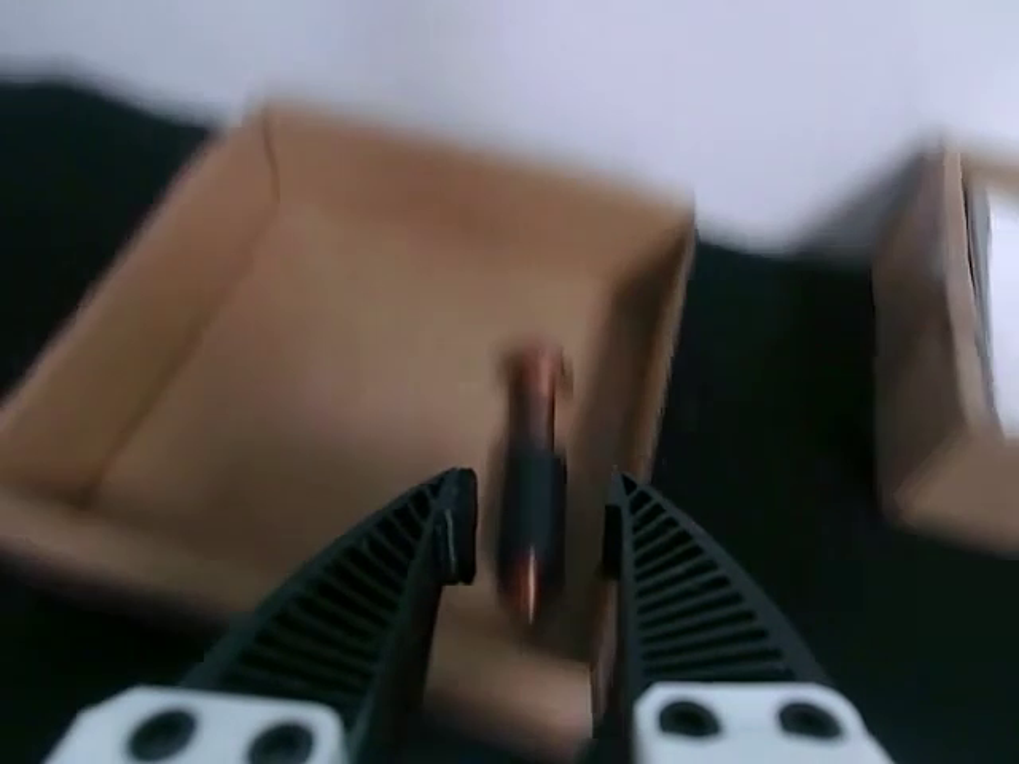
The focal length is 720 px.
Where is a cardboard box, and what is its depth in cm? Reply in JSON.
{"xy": [320, 365], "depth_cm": 22.8}
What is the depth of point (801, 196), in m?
0.256
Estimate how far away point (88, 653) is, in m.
0.183
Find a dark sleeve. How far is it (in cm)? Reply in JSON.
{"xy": [534, 456], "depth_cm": 20.3}
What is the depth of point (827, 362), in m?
0.241
